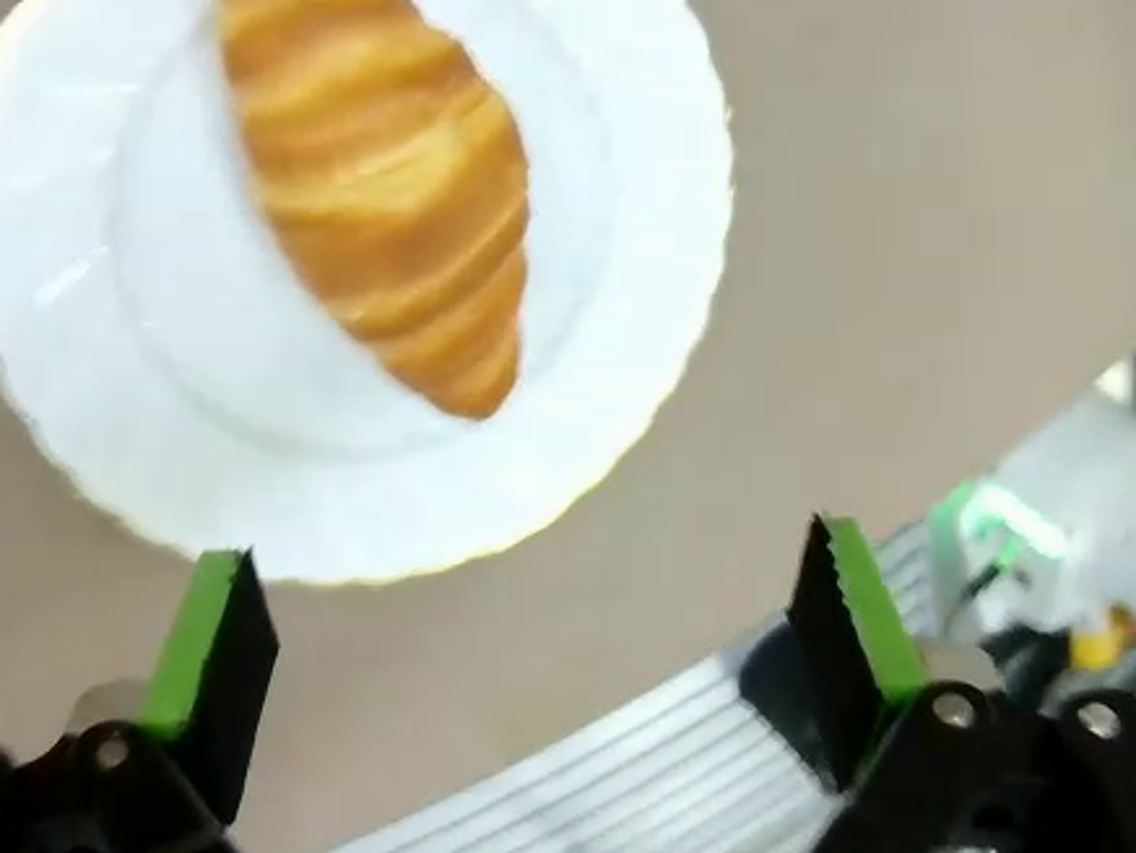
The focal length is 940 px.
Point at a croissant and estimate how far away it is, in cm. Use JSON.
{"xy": [373, 162], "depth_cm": 22.1}
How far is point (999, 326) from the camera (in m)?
0.38
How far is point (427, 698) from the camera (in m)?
0.33
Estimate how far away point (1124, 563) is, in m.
0.53
